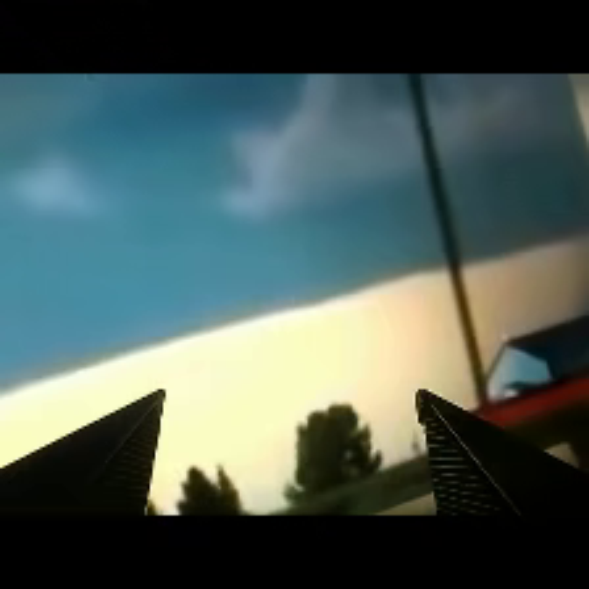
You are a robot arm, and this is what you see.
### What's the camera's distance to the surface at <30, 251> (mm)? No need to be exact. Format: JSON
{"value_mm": 322}

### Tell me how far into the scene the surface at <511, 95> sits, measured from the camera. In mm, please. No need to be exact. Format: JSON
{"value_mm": 386}

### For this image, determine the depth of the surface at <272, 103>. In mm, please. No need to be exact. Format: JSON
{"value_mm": 353}

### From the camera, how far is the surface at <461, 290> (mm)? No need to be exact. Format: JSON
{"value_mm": 370}

